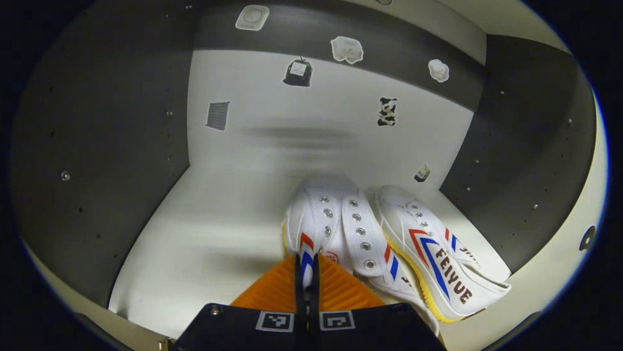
* **camera depth of the spot at (x=300, y=121):** 268 mm.
* **depth of the spot at (x=367, y=101):** 263 mm.
* **farther object (the spot at (x=386, y=125) | the spot at (x=191, y=118)):** The spot at (x=386, y=125).
* **Euclidean distance the spot at (x=386, y=125) to the spot at (x=367, y=101):** 56 mm.
* **dist the spot at (x=270, y=192) to the spot at (x=180, y=158):** 144 mm.
* **the spot at (x=270, y=192) depth (from camera):** 277 mm.
* **shallower of the spot at (x=419, y=172) and the spot at (x=180, y=158):** The spot at (x=180, y=158).
